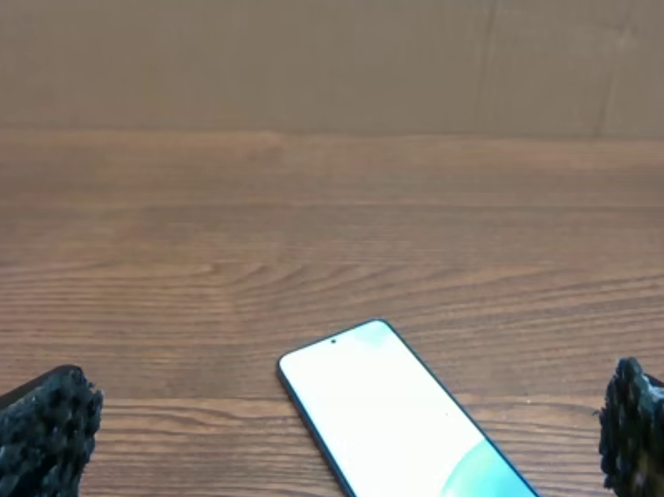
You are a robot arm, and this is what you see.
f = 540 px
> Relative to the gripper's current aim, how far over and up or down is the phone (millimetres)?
26 millimeters to the right, then 151 millimeters down
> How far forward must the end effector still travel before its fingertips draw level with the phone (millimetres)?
111 millimeters
